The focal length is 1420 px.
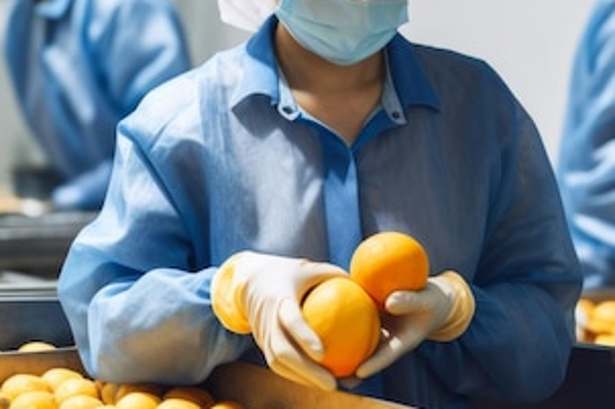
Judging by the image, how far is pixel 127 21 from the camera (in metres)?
4.50

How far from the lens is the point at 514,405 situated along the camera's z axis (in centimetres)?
246

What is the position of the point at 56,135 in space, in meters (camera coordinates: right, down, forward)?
(-0.87, -0.24, 4.90)

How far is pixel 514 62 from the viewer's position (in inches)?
213

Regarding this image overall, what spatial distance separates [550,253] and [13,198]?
126 inches

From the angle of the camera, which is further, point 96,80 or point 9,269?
point 96,80

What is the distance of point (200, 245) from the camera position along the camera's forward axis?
212 cm

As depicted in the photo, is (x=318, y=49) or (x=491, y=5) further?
(x=491, y=5)

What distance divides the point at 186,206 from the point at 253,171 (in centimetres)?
12

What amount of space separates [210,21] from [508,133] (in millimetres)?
4828

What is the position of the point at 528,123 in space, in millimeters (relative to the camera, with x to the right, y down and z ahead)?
(333, -123, 2168)

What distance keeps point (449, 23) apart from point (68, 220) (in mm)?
2141

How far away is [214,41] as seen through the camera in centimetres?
685

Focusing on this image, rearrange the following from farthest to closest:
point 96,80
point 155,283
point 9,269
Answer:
1. point 96,80
2. point 9,269
3. point 155,283

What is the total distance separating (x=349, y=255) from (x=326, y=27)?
330 millimetres

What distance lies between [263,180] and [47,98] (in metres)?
2.90

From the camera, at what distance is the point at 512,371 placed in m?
2.05

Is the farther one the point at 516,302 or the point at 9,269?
the point at 9,269

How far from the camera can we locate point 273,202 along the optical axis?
203 centimetres

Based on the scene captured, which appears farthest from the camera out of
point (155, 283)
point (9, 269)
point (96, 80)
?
point (96, 80)

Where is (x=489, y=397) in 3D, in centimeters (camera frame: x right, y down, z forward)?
(27, 29, 213)

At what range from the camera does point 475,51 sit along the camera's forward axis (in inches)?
216

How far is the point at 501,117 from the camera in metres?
2.15
